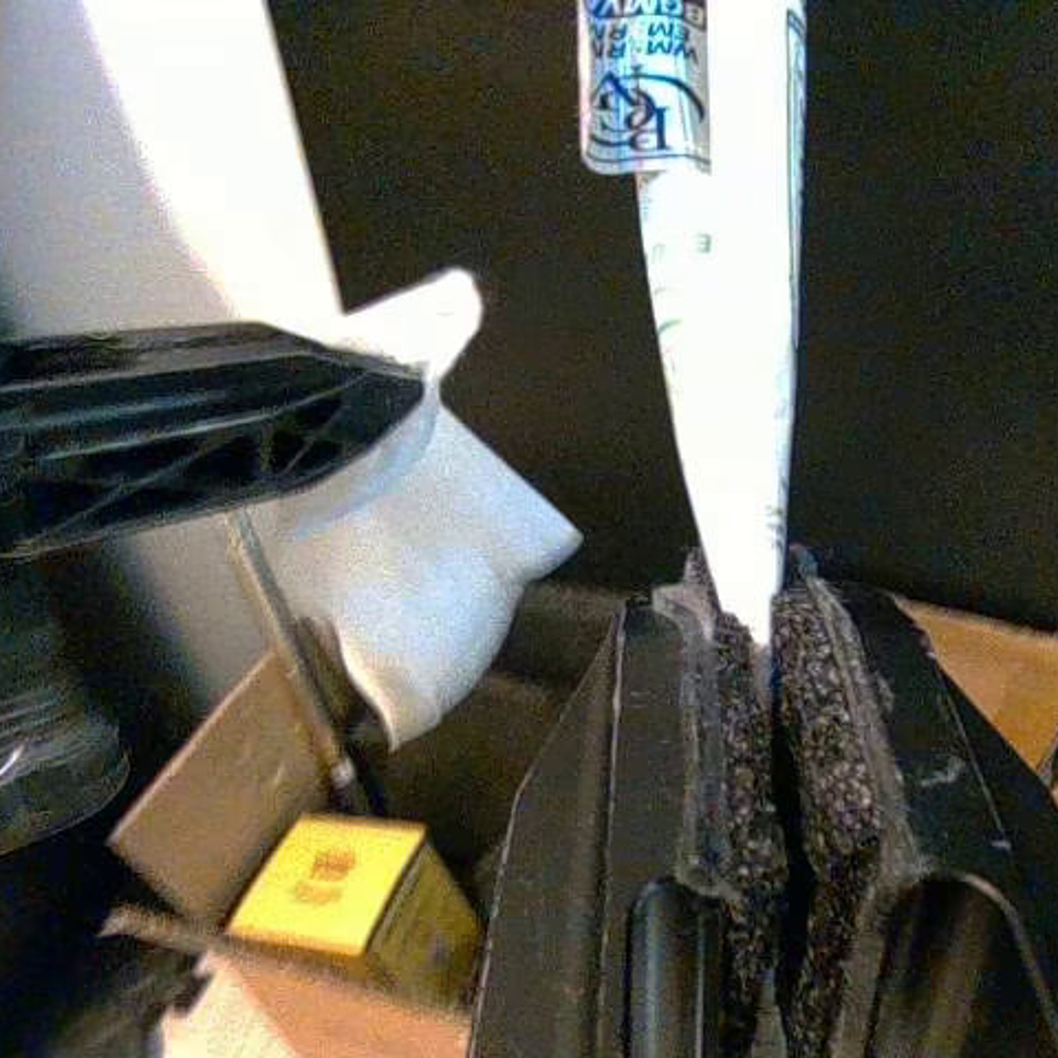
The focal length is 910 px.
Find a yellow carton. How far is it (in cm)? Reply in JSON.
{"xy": [355, 893], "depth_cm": 53.0}
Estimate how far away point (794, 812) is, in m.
0.074
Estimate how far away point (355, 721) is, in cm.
63.6
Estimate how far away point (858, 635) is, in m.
0.079
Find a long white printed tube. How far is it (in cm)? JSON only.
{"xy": [724, 225], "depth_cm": 9.0}
